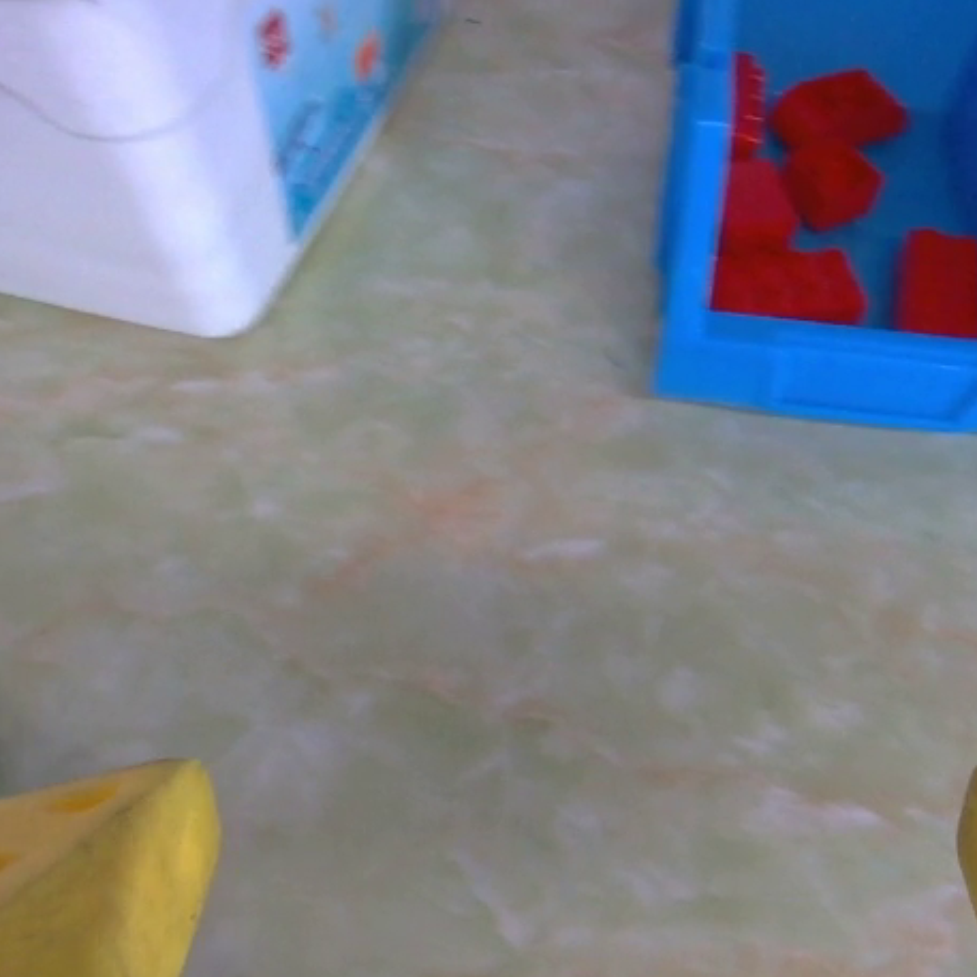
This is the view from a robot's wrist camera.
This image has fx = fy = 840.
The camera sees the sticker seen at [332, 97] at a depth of 34.0 centimetres.
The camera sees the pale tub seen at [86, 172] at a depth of 26.0 centimetres.
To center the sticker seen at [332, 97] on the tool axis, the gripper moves 10.7 centimetres to the left and 4.7 centimetres up.
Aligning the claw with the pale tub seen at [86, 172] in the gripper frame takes 15.9 centimetres to the left and 3.3 centimetres up.
